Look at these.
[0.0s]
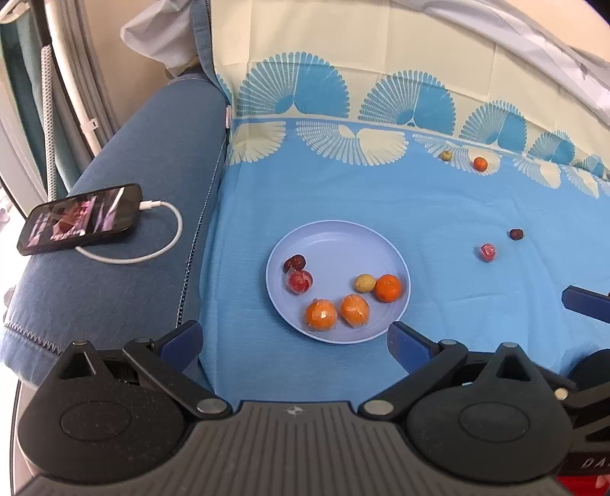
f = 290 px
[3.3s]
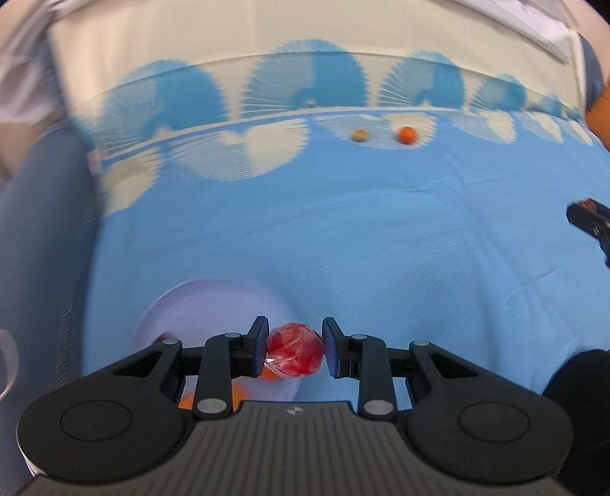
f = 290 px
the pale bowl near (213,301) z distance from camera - 32.9 cm
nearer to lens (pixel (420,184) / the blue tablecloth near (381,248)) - The blue tablecloth near (381,248)
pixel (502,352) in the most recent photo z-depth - 27.0 cm
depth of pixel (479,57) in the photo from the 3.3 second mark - 49.0 cm
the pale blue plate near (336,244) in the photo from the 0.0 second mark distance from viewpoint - 43.3 cm
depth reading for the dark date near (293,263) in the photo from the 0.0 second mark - 39.6 cm
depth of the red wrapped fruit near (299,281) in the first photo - 36.9 cm
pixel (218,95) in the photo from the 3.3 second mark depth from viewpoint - 47.2 cm
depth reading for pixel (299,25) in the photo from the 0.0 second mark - 47.7 cm
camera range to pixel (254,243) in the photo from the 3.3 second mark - 39.0 cm
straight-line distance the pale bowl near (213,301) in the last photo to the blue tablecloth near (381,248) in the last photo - 23.0 cm
